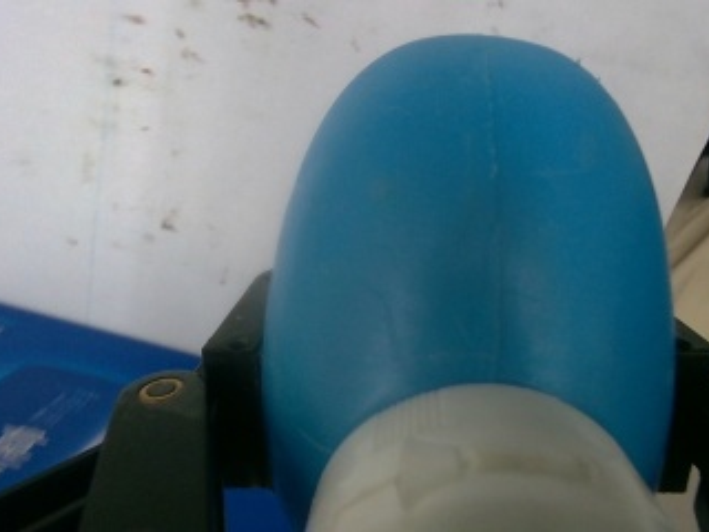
Operator: Estimate how far from the lens the blue box @ (18, 375) is.
Robot: Judging by eye, the blue box @ (18, 375) is 9.7 inches from the camera.
Operator: How much more distant from the viewpoint is point (187, 244) than point (271, 411)?
Robot: The depth of point (187, 244) exceeds that of point (271, 411) by 7.9 inches.
Operator: is the camera less than 5 inches away from point (450, 220)
Robot: Yes.
Operator: How far off is point (209, 89) from whoever took this picture?
Robot: Point (209, 89) sits 9.7 inches from the camera.
Operator: Is point (539, 278) nearer to the point the photo was taken from than point (694, 154)?
Robot: Yes.
